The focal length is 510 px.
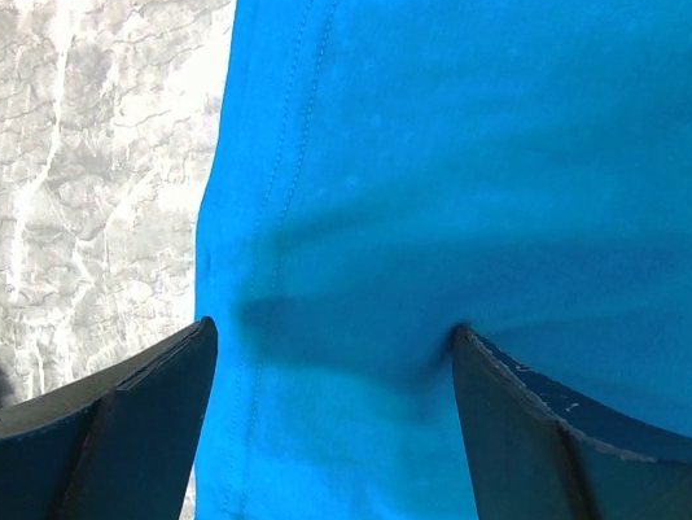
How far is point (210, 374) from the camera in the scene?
14.3cm

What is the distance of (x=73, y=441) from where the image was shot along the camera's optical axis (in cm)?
7.5

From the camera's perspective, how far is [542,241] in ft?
0.445

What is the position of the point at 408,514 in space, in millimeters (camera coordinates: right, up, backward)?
(22, -88, -171)

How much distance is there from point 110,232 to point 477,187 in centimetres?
12.1

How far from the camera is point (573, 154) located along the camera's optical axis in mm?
129

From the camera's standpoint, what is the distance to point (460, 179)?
0.451ft

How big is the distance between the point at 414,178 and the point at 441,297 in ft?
0.115

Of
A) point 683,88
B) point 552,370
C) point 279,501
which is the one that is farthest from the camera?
point 279,501

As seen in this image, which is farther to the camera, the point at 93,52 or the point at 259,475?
the point at 259,475

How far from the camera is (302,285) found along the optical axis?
0.520 ft

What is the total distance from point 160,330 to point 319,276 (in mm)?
64

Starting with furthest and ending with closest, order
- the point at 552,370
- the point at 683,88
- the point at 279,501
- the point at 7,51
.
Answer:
the point at 279,501, the point at 7,51, the point at 552,370, the point at 683,88

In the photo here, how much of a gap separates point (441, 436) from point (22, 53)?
0.180m

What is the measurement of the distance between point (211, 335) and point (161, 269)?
1.55 inches

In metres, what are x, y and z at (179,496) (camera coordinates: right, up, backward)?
(-0.040, -0.056, -0.119)

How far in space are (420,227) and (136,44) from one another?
3.92 inches

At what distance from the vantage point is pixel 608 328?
13.7cm

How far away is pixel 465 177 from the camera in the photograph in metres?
0.137

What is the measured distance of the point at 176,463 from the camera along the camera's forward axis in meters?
0.117

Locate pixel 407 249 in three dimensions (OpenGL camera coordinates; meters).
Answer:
(0.018, 0.003, -0.146)

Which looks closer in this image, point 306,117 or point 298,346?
point 306,117

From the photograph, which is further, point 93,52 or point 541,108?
point 93,52
